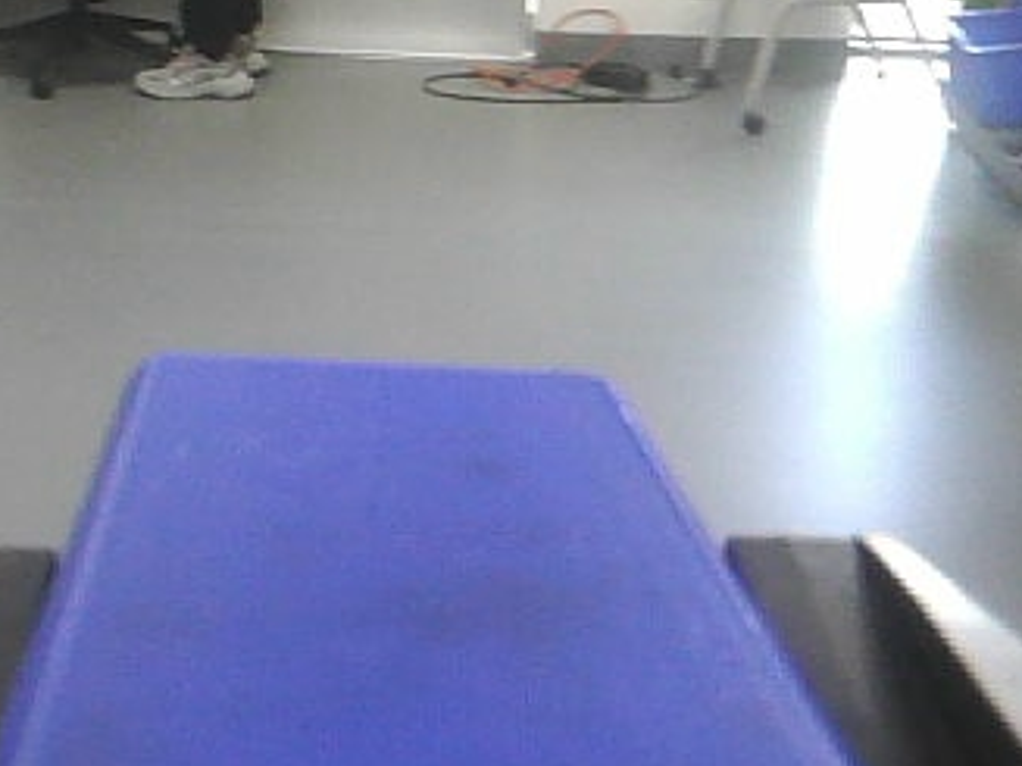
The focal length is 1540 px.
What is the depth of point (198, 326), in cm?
264.1
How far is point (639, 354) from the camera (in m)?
2.539
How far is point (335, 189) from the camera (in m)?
3.315
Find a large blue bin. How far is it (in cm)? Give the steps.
Location: (407, 723)
Endpoints: (14, 692), (801, 692)
Size in the image = 801 - 14 = 787 px
Real size ≈ 4.0 cm
Depth = focal length * real size / size in the image = 1540 * 4.0 / 787 = 7.8 cm
